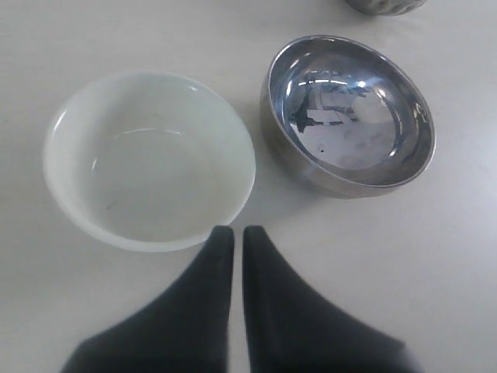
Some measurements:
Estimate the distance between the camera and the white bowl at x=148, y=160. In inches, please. Around 11 inches
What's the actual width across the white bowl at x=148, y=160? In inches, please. Around 5 inches
